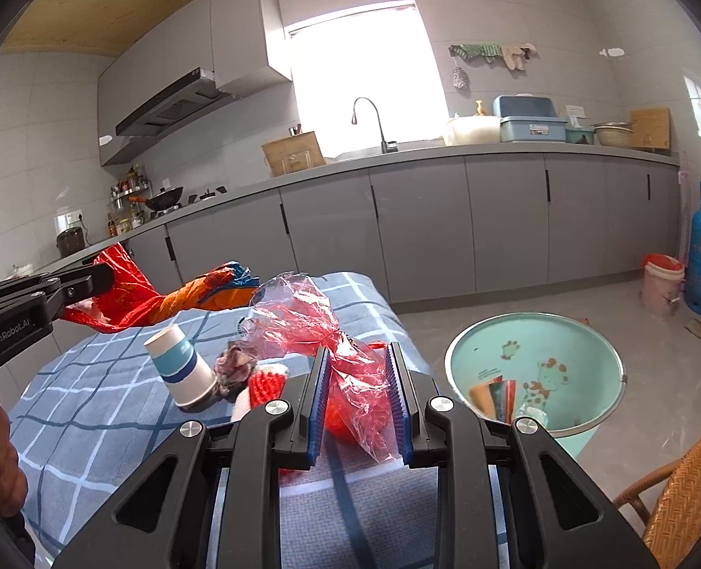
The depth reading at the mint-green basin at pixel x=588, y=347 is 26 cm.
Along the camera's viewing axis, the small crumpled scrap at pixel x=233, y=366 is 29 cm out.
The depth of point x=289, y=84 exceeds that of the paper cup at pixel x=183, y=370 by 125 cm.
